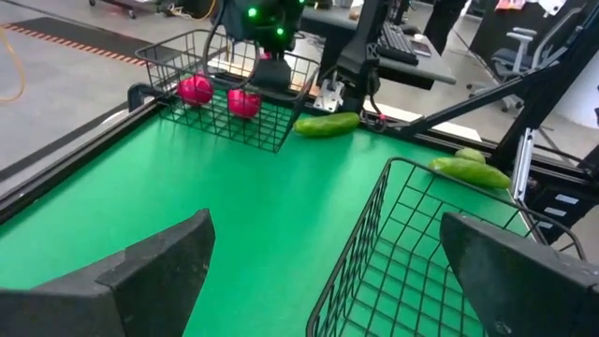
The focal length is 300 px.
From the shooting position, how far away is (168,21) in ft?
12.78

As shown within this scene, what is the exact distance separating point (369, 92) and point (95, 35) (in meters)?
3.58

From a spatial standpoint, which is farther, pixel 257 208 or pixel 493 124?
pixel 493 124

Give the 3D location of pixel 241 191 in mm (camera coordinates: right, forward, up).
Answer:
(-92, 465, -30)

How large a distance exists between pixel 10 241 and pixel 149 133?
0.25m

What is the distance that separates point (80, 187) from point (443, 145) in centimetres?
69.6

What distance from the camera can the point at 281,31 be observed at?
1.519 feet

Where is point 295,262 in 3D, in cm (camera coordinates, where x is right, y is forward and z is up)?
(-0.9, 38.2, -11.4)

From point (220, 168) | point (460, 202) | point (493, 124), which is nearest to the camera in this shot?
point (220, 168)

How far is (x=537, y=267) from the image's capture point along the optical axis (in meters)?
0.07

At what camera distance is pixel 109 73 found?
254.5 cm

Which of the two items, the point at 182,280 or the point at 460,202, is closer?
the point at 182,280

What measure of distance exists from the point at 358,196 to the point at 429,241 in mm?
127

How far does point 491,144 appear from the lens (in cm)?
73.6

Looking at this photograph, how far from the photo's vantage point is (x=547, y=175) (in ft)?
2.24

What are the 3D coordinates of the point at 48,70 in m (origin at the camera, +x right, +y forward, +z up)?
(-2.027, 2.392, 0.807)

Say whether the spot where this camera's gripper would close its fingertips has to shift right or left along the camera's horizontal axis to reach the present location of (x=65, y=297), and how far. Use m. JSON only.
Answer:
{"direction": "left", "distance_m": 0.048}

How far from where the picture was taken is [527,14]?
155.86 inches

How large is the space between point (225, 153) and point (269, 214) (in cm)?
15.9

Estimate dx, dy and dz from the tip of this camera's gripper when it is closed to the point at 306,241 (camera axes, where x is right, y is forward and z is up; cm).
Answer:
(-0.4, 30.2, -7.6)

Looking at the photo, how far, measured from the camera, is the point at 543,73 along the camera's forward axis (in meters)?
0.58

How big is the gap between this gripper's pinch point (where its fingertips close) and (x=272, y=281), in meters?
0.27

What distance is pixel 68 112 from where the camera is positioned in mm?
2015

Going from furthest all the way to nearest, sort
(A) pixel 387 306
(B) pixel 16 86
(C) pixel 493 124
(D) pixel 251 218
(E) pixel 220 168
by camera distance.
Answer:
(C) pixel 493 124 > (B) pixel 16 86 > (E) pixel 220 168 > (D) pixel 251 218 > (A) pixel 387 306

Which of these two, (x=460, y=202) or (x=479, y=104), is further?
(x=479, y=104)

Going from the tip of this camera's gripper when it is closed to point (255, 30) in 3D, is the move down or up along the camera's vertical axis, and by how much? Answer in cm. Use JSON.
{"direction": "up", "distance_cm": 23.1}

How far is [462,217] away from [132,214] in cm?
40.3
